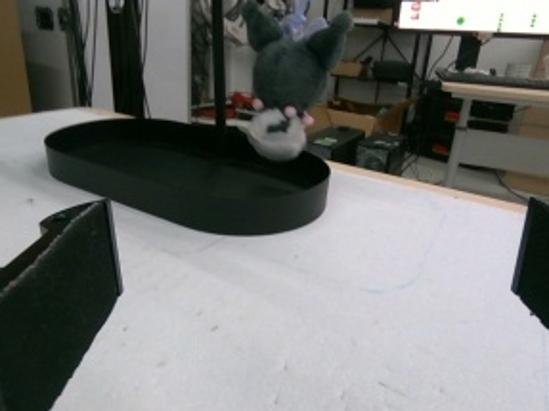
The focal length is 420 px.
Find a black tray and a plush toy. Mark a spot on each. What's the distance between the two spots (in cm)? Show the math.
Black tray: pixel (186, 173), depth ≈ 41.8 cm
Plush toy: pixel (297, 50), depth ≈ 33.2 cm
Difference in the image plane ≈ 14.1 cm
Depth difference = 41.8 - 33.2 = 8.6 cm
Straight-line distance = √(difference in the image plane² + depth difference²) = √(14.1² + 8.6²) = 16.5 cm
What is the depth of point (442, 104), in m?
2.48
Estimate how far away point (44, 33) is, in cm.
200.7
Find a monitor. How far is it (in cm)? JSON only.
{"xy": [505, 2], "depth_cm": 143.4}
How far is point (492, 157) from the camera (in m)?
1.72
